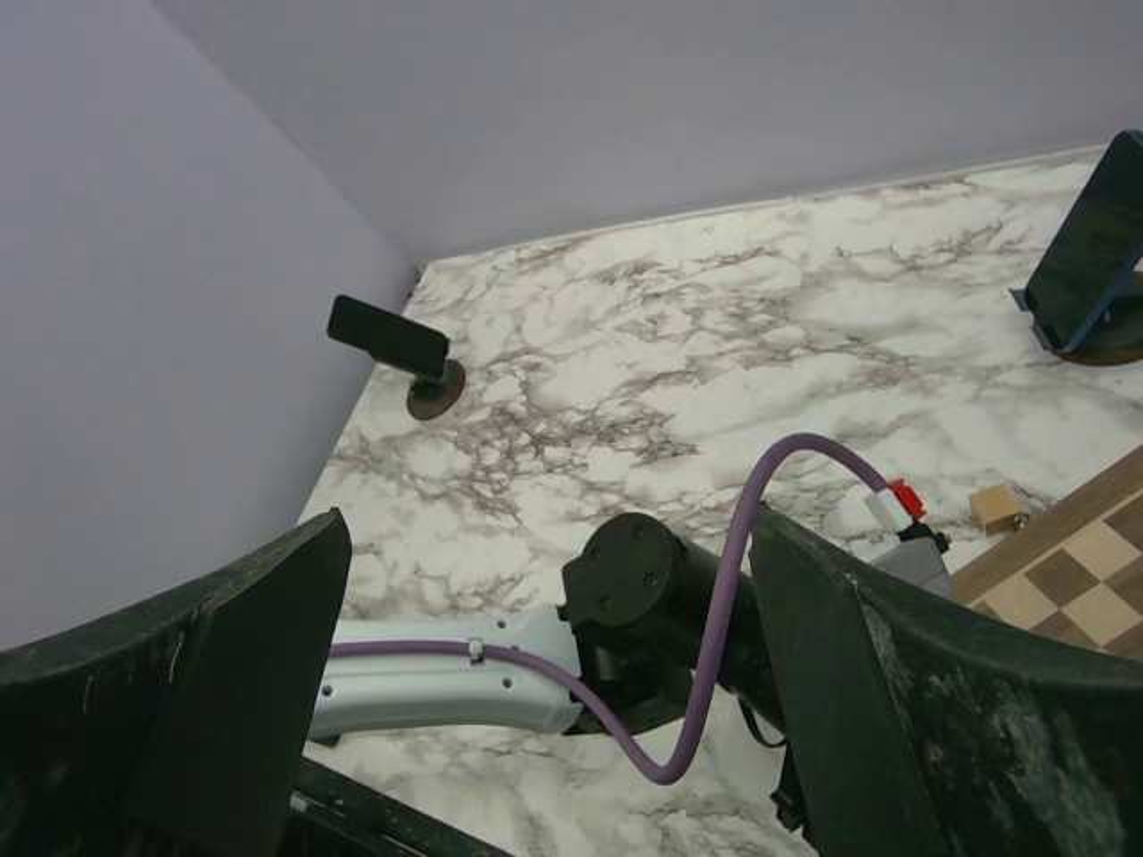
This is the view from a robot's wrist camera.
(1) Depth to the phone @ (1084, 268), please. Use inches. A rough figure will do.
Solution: Somewhere near 19 in.
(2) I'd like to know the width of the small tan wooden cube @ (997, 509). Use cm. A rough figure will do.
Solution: Something like 3 cm.
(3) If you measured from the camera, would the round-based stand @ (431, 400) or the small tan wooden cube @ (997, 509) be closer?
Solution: The closer one is the small tan wooden cube.
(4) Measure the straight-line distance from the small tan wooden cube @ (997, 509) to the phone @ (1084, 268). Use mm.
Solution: approx 181 mm
